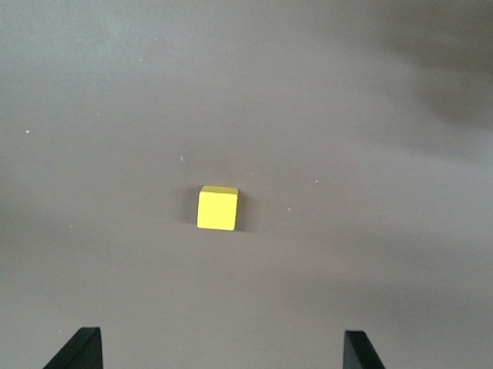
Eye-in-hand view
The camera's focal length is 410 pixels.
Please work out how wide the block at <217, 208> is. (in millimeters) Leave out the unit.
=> 52
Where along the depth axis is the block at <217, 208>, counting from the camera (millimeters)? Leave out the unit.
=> 543
